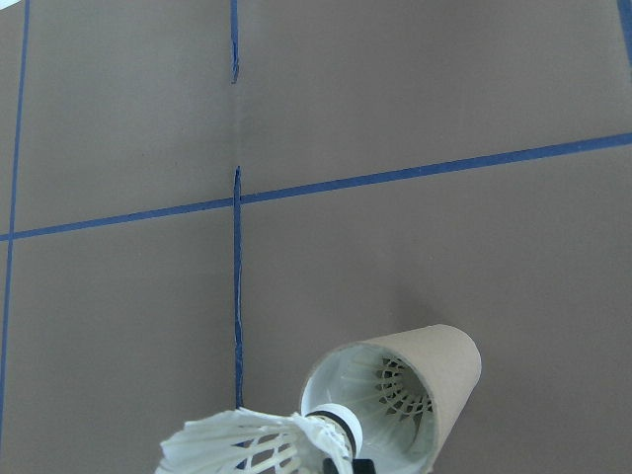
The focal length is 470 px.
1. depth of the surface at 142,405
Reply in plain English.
The distance between the lens and the surface at 142,405 is 54.8 cm.
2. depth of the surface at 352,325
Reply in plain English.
The distance between the lens and the surface at 352,325 is 45.7 cm.
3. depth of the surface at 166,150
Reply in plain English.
The distance between the lens and the surface at 166,150 is 57.7 cm.
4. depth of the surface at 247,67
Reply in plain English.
The distance between the lens and the surface at 247,67 is 54.2 cm.
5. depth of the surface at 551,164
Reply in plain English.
The distance between the lens and the surface at 551,164 is 40.2 cm.
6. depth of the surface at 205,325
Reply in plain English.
The distance between the lens and the surface at 205,325 is 52.5 cm.
